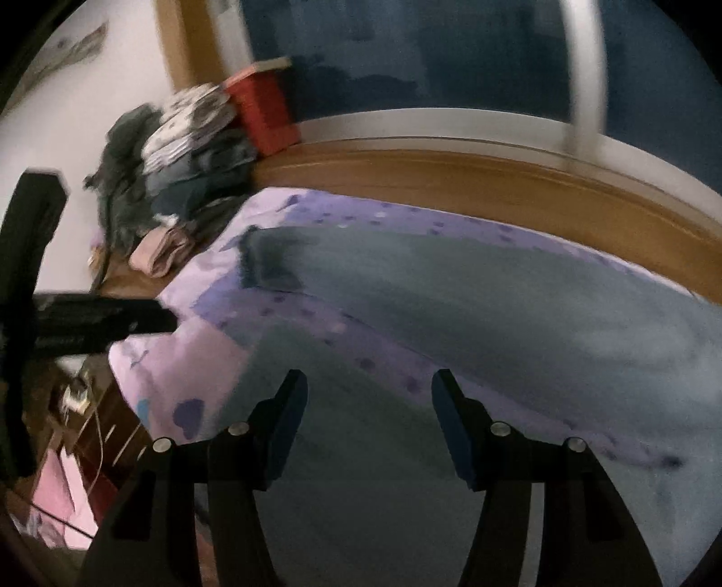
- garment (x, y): (451, 289)
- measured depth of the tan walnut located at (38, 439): no tan walnut in this image
